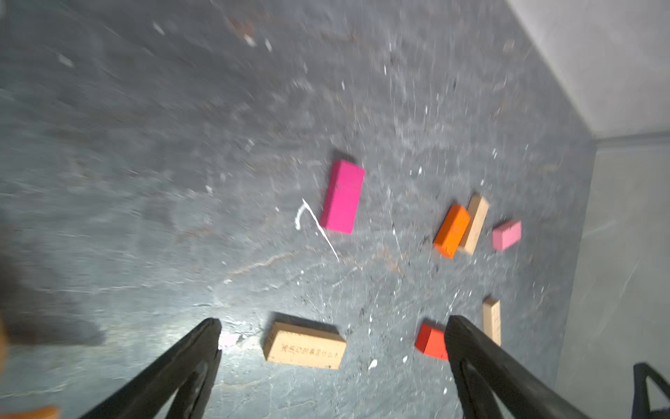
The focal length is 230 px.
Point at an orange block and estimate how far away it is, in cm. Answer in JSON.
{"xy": [454, 226], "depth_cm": 30.3}
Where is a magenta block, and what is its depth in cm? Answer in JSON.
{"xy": [338, 217], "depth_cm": 21.6}
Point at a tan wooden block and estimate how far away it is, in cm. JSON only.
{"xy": [296, 345], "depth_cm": 20.2}
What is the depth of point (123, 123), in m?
0.149
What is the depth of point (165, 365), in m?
0.067
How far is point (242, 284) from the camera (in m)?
0.190
